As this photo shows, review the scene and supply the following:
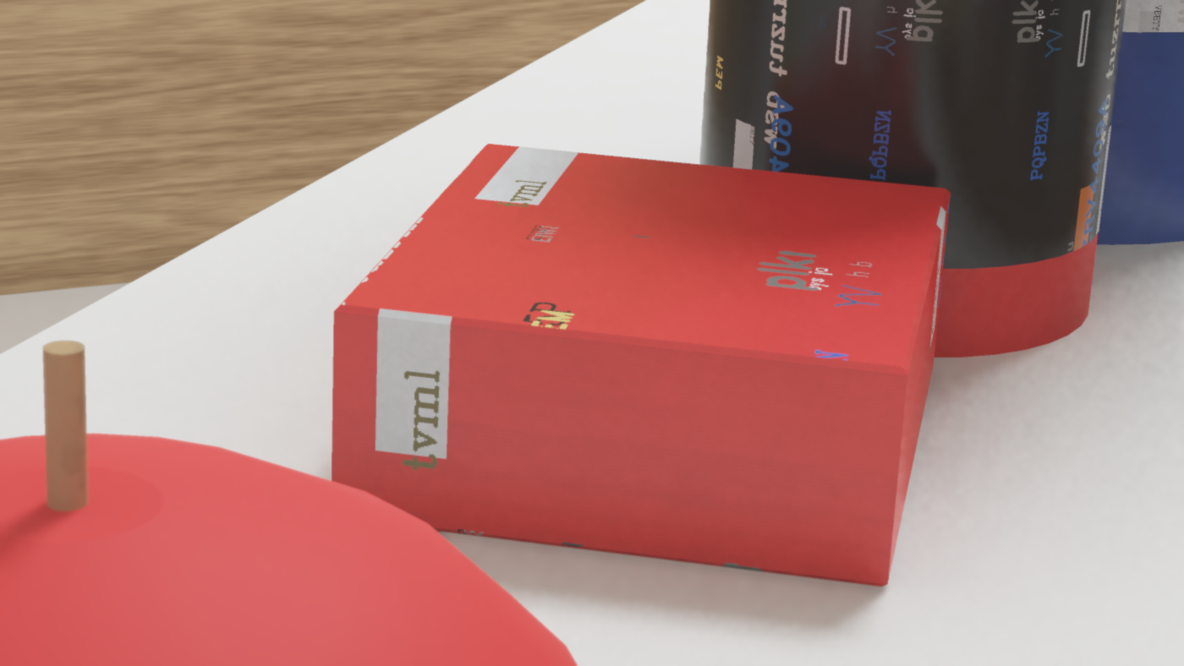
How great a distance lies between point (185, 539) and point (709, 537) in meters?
0.179

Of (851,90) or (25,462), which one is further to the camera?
(851,90)

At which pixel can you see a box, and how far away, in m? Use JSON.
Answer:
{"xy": [649, 361], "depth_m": 0.321}

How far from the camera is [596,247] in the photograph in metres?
0.355

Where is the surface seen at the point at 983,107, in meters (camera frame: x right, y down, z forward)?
(0.060, -0.035, 0.394)

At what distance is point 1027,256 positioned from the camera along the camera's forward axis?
407mm

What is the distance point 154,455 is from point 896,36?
9.52 inches

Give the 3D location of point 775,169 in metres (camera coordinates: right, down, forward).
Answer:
(0.029, -0.026, 0.407)

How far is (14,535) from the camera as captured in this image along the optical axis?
152 mm

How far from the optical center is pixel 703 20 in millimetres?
630

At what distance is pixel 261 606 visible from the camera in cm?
14.9

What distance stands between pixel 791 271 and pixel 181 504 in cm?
20.0

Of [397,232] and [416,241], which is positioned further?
[397,232]

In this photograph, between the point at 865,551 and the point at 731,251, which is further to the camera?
the point at 731,251

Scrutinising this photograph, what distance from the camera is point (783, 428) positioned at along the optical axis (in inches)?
12.62

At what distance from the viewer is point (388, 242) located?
451mm

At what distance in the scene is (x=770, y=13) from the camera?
401mm

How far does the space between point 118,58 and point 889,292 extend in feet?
7.674
